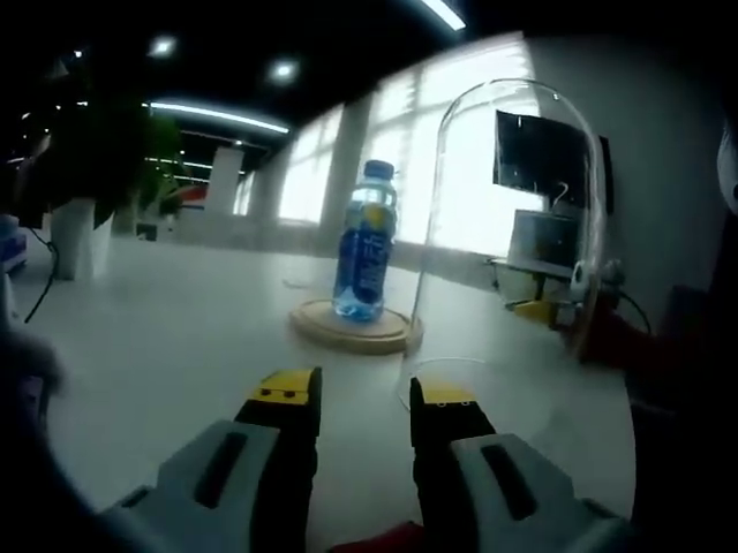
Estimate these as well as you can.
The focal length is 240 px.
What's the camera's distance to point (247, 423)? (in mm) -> about 60 millimeters
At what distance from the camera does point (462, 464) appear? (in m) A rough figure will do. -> about 0.05 meters
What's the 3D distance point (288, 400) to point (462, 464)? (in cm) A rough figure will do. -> about 6 centimeters
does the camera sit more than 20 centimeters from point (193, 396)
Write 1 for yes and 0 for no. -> 0
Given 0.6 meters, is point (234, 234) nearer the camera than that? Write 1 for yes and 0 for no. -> 0
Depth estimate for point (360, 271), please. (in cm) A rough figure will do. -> about 30 centimeters
